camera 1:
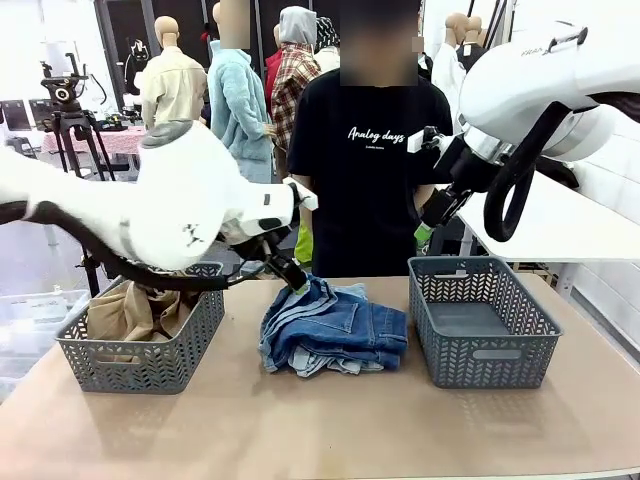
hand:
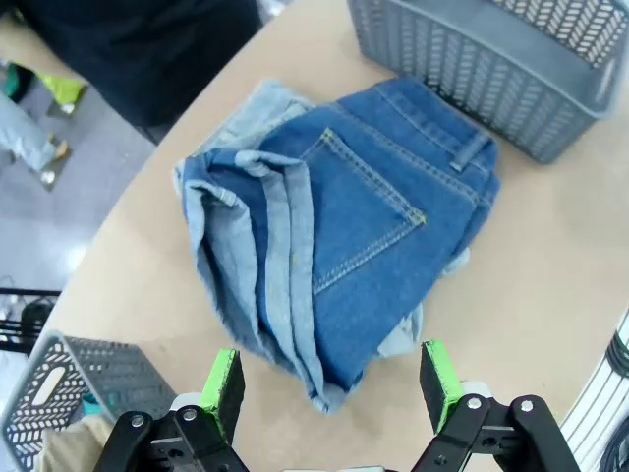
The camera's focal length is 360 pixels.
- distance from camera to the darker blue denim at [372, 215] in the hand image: 0.294 meters
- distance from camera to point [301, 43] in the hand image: 0.434 meters
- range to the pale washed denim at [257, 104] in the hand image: 0.391 meters
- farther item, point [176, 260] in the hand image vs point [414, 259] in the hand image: point [176, 260] in the hand image
